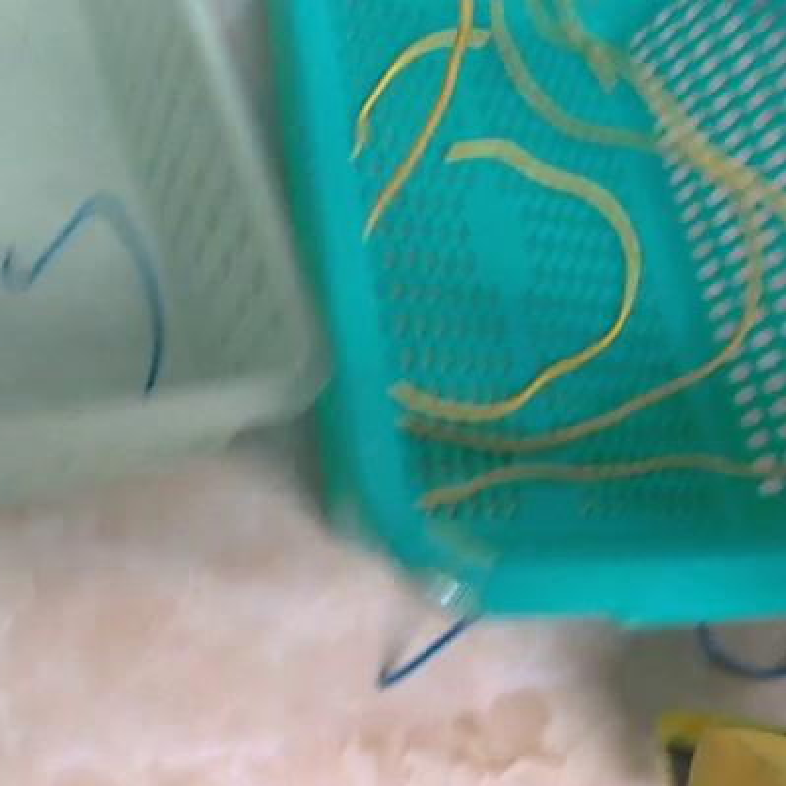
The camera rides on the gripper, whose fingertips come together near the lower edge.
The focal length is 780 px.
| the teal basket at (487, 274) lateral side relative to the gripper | right |
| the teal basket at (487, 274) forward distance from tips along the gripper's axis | 0.27 m |
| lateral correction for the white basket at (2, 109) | left |
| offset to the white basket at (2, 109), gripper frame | 0.11 m to the left; 0.07 m up; 0.24 m forward |
